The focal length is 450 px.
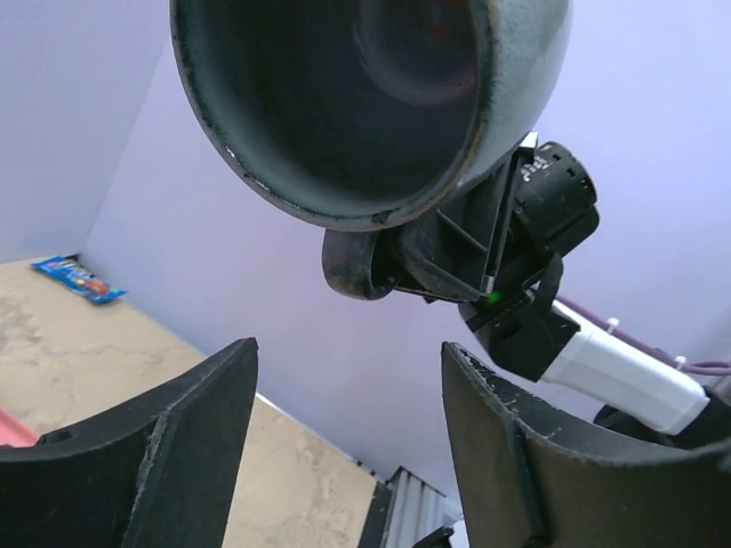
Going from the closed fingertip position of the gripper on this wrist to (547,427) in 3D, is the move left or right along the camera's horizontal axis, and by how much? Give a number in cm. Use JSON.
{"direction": "right", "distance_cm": 3.9}

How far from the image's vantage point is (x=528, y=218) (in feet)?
0.949

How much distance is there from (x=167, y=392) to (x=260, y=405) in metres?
0.706

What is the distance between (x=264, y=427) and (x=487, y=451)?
0.690m

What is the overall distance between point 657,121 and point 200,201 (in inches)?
28.60

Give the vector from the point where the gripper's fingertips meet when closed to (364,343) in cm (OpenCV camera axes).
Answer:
(-0.5, 8.9, 62.8)

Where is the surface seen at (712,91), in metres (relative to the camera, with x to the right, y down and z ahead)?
(0.452, -0.248, 0.587)

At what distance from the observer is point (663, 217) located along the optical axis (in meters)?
0.634

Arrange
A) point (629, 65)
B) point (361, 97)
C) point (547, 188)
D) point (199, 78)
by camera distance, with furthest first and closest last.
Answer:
point (629, 65)
point (547, 188)
point (361, 97)
point (199, 78)

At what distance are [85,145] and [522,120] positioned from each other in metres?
0.811

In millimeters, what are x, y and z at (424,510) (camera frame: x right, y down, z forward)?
(87, 395, 748)

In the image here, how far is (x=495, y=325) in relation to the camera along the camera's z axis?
321mm

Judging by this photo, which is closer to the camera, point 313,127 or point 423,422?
point 313,127

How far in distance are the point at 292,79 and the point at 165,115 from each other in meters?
0.732

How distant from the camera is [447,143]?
0.165 metres

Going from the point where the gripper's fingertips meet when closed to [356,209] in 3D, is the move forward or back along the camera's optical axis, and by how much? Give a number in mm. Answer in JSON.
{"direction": "back", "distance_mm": 25}

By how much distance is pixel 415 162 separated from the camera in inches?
6.38

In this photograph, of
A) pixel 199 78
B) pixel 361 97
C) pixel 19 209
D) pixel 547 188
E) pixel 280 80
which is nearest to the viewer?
pixel 199 78

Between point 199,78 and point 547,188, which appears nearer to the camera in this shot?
point 199,78

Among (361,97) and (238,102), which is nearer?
(238,102)

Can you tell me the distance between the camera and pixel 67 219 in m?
0.779

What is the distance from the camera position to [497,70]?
3.47 inches

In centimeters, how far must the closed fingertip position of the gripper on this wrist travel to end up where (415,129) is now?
8.7

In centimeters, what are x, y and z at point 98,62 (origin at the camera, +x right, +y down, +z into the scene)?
(-40.7, -32.0, 65.4)

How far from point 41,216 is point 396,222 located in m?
0.827

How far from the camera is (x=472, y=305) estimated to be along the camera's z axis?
0.331 m

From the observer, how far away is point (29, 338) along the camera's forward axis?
2.003ft
